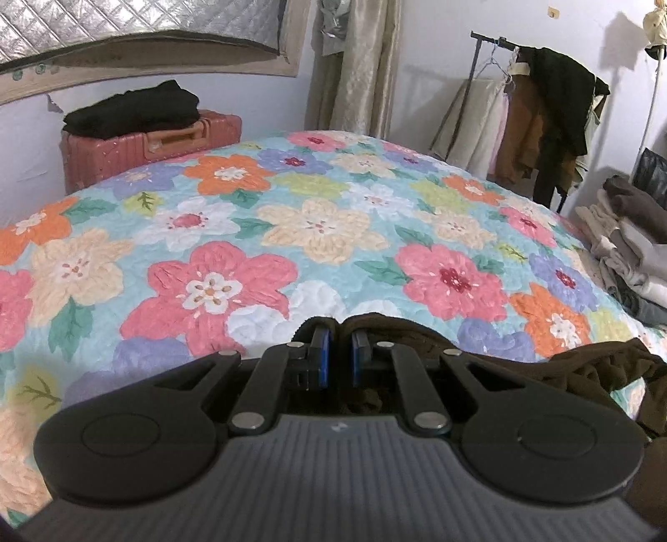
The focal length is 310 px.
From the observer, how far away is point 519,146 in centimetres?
97.3

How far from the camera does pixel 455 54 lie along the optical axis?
1175mm

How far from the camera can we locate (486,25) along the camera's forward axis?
1029 millimetres

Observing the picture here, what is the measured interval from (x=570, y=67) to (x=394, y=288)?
1.148 m

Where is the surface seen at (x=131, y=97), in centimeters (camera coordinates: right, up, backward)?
(-47.4, 37.0, -52.8)

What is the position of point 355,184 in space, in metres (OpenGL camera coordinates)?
(0.034, 0.138, -0.573)

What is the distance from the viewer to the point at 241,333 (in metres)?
0.248

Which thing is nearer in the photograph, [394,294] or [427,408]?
[427,408]

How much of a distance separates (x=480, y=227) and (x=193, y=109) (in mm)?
663

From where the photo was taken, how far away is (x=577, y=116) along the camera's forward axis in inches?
30.87

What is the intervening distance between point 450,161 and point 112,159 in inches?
43.37

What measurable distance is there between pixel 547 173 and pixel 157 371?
1.261 metres

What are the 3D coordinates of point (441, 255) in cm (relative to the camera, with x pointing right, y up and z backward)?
(14.3, 0.4, -41.5)

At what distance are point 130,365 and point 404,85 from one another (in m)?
1.591

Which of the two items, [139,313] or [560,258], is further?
[560,258]

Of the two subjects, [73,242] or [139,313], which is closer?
[139,313]

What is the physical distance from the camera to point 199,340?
0.766 feet

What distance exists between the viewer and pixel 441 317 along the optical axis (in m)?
0.308

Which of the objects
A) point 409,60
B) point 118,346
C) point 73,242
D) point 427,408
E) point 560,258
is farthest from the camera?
point 409,60

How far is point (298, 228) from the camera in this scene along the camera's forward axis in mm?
398

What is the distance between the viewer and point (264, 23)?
84.6 centimetres

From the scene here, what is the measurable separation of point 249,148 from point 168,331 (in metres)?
0.516

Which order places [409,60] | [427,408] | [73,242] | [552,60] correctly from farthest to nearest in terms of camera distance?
[409,60]
[552,60]
[73,242]
[427,408]
